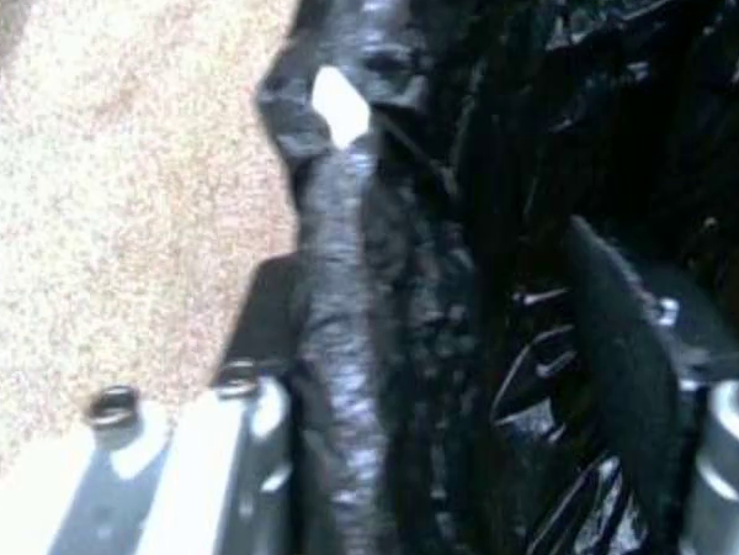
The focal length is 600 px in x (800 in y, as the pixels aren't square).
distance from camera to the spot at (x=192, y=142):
15.6 inches
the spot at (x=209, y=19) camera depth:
16.6 inches
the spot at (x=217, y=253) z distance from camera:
14.7 inches
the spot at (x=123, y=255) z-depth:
14.8 inches
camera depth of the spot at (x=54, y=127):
15.8 inches
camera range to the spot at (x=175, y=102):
15.9 inches
